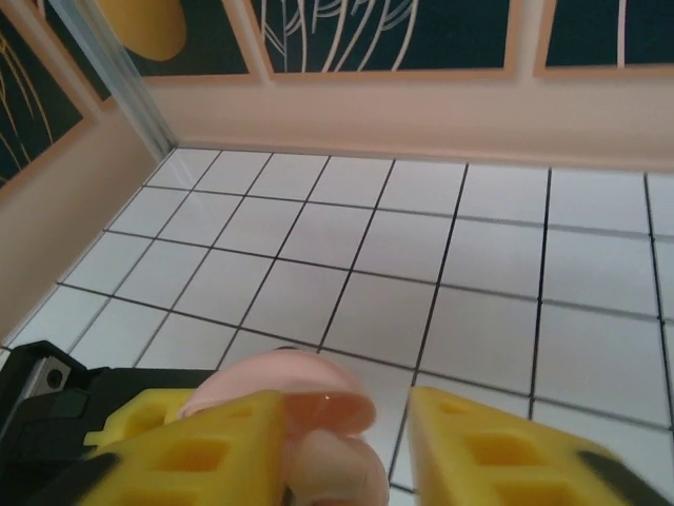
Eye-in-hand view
Input: How much up-down offset separates the earbud at (329, 466) from the TCP's approach line in the tool frame?
Output: 1.3 cm down
Input: From the hand camera, give the lid at (282, 389)'s vertical offset from the gripper centerline.
Output: 0.2 cm up
Input: Sideways, where's the lid at (282, 389) compared to the fingertips?
Output: 1.5 cm left
